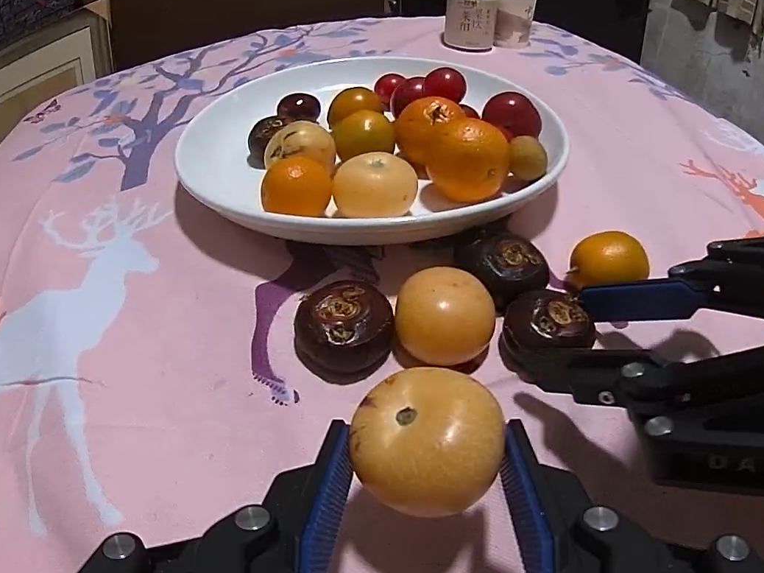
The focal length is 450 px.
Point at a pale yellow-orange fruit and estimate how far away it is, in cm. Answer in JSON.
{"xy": [427, 455], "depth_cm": 10.1}
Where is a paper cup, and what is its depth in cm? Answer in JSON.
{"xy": [514, 17], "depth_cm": 49.8}
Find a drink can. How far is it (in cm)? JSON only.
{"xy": [469, 17], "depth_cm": 47.2}
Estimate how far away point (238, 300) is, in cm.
20.4
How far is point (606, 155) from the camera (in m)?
0.329
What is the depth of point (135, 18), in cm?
86.5
